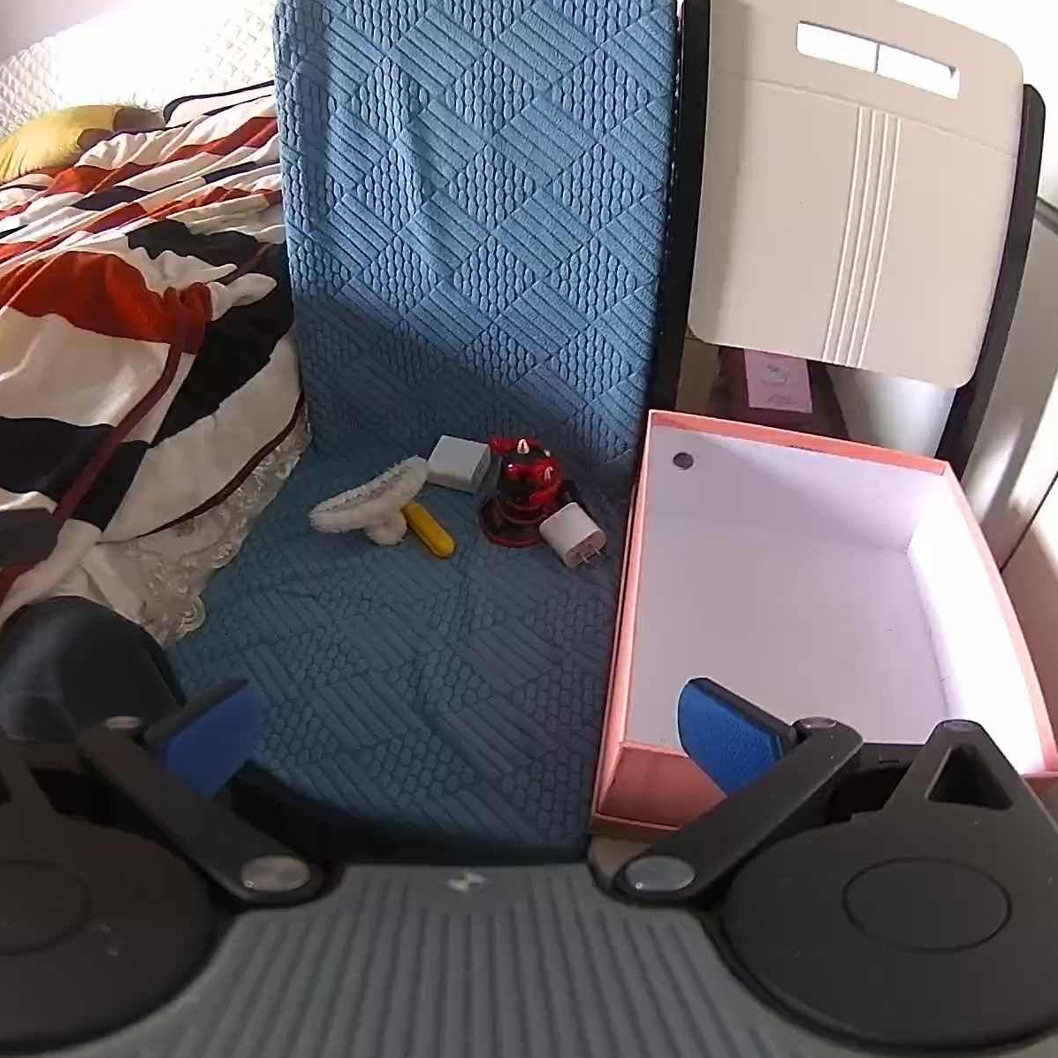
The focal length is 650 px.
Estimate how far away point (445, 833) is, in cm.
39.6
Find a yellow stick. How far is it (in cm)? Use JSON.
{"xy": [431, 530], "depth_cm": 57.7}
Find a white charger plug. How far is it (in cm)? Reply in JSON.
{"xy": [568, 535], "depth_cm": 55.6}
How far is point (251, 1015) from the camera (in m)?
0.038
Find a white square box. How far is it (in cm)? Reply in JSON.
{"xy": [459, 463], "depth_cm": 62.3}
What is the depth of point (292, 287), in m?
0.583
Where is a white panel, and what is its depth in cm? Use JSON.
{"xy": [857, 185], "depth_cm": 39.7}
